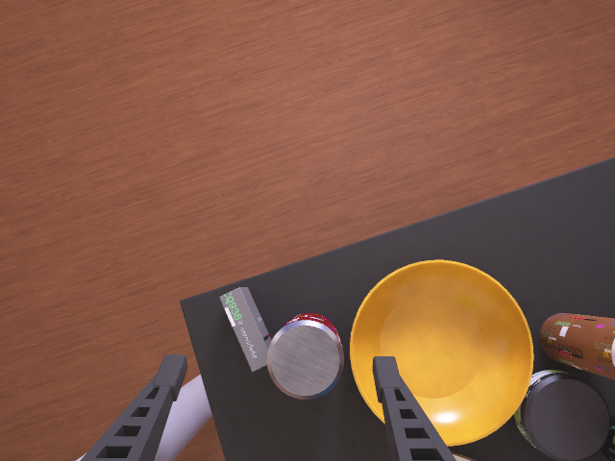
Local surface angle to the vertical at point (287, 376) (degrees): 90 degrees
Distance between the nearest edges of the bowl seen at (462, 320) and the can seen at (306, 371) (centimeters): 0.8 cm
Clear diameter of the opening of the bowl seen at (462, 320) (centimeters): 17.6 cm
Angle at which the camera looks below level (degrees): 83 degrees
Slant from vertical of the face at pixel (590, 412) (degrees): 90 degrees
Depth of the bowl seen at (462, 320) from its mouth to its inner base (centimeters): 4.3 cm
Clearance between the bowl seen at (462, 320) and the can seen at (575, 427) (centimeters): 1.1 cm
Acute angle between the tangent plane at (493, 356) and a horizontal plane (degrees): 31 degrees
